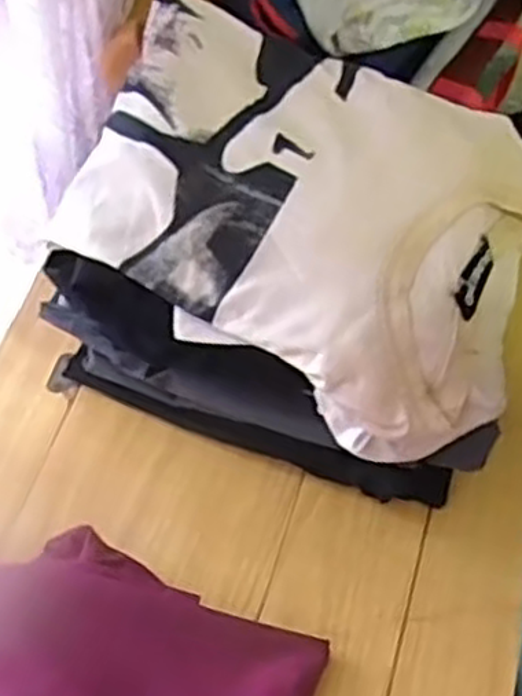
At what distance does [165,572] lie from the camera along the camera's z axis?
60.1 centimetres

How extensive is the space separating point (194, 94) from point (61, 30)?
0.130m

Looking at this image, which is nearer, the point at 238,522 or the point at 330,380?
the point at 330,380

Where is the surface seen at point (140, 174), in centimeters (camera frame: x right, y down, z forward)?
(-8.1, -11.6, 59.9)

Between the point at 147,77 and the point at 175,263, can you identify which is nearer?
the point at 175,263

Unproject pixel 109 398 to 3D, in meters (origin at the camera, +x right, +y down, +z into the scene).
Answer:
(-0.116, 0.038, 0.672)

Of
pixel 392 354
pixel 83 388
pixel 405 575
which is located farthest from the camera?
pixel 83 388

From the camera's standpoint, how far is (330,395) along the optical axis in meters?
0.548

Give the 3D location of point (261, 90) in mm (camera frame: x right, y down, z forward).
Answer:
(0, -182, 640)

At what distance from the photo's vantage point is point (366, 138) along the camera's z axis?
629 millimetres

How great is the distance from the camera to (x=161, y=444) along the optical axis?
65.5 cm

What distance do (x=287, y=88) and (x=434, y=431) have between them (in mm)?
263

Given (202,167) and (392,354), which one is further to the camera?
(202,167)

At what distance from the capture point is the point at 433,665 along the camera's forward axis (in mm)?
571

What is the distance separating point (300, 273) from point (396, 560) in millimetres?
210

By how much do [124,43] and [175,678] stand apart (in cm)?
52.0

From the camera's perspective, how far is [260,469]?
638mm

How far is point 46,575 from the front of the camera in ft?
1.804

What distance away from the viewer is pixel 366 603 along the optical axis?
59.0cm

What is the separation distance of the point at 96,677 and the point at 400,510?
0.786 ft

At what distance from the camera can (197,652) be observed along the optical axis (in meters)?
0.528

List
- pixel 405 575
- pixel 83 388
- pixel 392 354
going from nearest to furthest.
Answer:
pixel 392 354 < pixel 405 575 < pixel 83 388

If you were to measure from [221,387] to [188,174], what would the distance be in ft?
0.475
